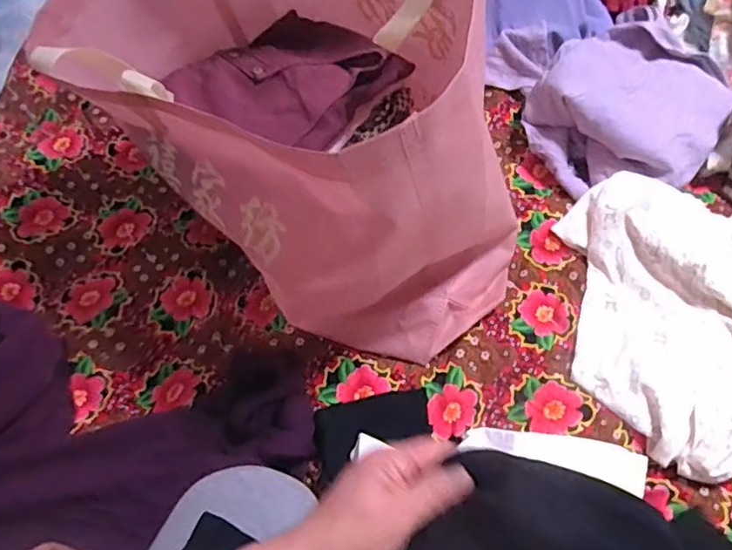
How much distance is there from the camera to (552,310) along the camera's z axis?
65.8cm

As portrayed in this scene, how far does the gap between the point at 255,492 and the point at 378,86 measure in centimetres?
43.9

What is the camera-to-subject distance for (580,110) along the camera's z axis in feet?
2.221

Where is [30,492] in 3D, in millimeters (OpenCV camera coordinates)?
(-298, 195, 552)

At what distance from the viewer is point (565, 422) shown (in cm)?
59.1

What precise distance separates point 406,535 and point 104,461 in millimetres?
359

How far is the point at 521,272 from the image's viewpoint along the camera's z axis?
0.686m

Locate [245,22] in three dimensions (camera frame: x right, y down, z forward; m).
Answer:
(-0.142, -0.300, 0.722)

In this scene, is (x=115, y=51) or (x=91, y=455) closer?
(x=91, y=455)

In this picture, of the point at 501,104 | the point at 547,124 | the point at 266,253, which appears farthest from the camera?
the point at 501,104

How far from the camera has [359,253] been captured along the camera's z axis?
20.22 inches

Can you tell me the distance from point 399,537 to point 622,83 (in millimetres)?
593

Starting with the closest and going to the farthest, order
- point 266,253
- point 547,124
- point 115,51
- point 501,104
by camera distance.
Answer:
point 266,253 → point 115,51 → point 547,124 → point 501,104

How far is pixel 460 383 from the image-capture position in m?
0.632

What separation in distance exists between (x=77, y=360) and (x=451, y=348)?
409mm

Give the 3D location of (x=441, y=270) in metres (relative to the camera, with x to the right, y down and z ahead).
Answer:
(0.086, -0.004, 0.650)

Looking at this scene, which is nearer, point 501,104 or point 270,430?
point 270,430

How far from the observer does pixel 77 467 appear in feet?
1.888

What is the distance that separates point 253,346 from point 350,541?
0.346m

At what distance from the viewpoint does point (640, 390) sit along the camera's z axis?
0.581m

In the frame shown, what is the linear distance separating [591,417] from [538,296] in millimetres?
147

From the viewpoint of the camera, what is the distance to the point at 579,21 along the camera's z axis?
2.552ft

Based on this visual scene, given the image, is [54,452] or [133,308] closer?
[54,452]
